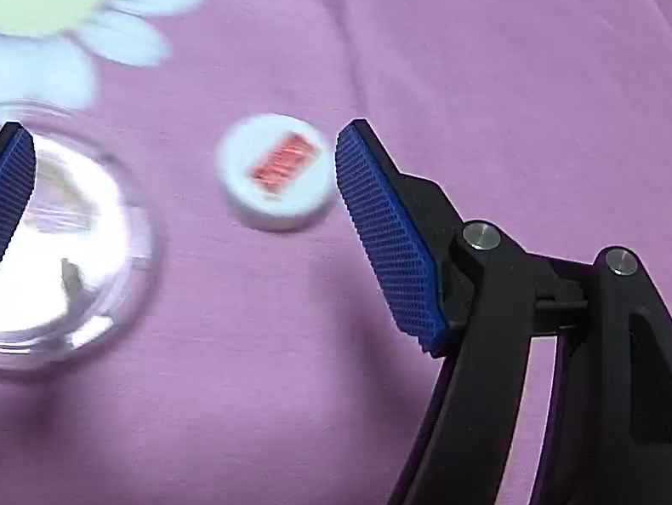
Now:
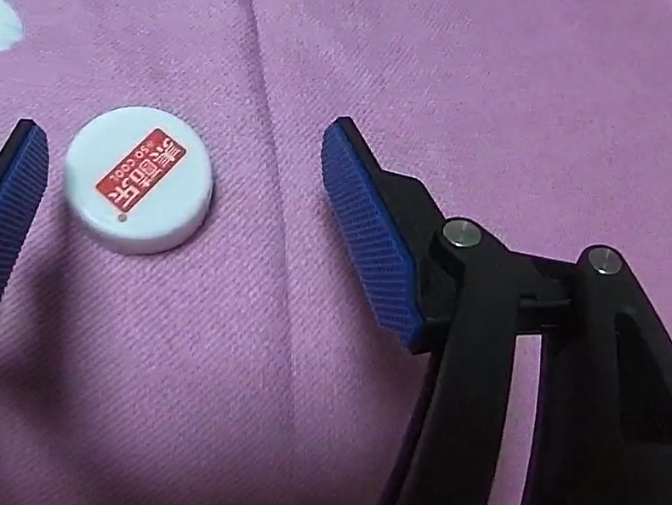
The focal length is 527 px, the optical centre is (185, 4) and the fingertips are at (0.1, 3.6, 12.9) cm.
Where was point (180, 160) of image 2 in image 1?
[313, 156]
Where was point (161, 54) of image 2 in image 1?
[286, 76]
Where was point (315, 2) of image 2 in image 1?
[401, 42]
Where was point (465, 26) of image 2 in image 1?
[520, 68]
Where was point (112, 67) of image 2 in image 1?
[248, 84]
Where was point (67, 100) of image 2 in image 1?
[213, 109]
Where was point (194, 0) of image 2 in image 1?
[309, 34]
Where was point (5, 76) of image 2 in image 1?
[156, 86]
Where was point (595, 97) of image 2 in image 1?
[628, 135]
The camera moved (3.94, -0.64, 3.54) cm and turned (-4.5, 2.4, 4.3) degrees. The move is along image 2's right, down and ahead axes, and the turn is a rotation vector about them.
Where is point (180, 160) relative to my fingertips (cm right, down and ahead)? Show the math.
Same point in image 1: (313, 156)
Lens distortion: too large to triangulate
Depth by eye ≈ 13.0 cm
Right of the camera ≈ -0.1 cm
Down from the camera ≈ 4.0 cm
From the fingertips = (right, down, depth) − fingertips = (-0.1, 4.0, 13.0) − (0.1, 3.6, 12.9) = (-0.2, 0.4, 0.1) cm
If I closed now, would that point be between the fingertips? yes
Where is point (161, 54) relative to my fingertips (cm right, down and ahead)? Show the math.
Same point in image 1: (286, 76)
Lens distortion: small
Corrected for the turn = (286, 76) rotated by (4.5, -2.4, -4.3) degrees = (266, 27)
Shift in x = 266 − 161 = 105 px
Pixels from centre = 266 − 185 = 81 px
Depth = (focal length × move right − pixels from centre × move ahead) ÷ shift = (527 × 3.94 − 81 × 3.54) ÷ 105 = (2076.38 − 286.74) ÷ 105 = 1789.64 ÷ 105 = 17.0 cm
Right of the camera = (x − centre x) × depth ÷ focal length = (161 − 185) × 17.0 ÷ 527 = -0.8 cm
Down from the camera = (y − centre y) × depth ÷ focal length = (54 − 4) × 17.0 ÷ 527 = 1.6 cm
From the fingertips = (right, down, depth) − fingertips = (-0.8, 1.6, 17.0) − (0.1, 3.6, 12.9) = (-0.9, -2.0, 4.1) cm
If I closed now, would that point be between the fingertips? no
